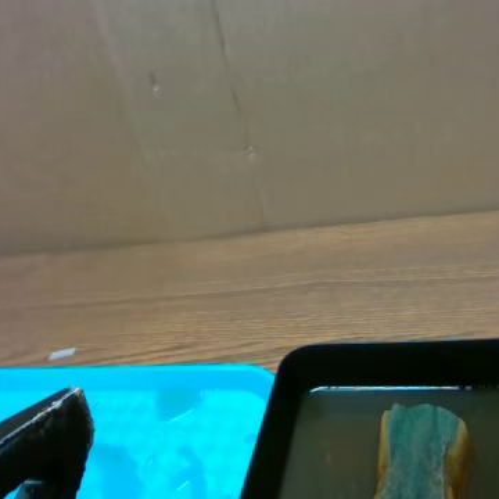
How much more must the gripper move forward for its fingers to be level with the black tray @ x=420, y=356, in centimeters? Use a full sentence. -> Along where the gripper points, the separation between its tips and the black tray @ x=420, y=356 is 19.0 cm.
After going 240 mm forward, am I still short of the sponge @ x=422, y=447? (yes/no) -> No
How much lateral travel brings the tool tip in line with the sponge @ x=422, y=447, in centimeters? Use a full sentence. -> Laterally, the sponge @ x=422, y=447 lies away from the gripper tips by 6.7 cm to the right.
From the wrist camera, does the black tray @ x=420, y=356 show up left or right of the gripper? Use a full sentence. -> In this image, the black tray @ x=420, y=356 sits on the gripper's right.
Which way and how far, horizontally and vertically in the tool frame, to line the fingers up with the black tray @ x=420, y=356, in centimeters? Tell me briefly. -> It's 8.3 cm to the right and 13.5 cm down.
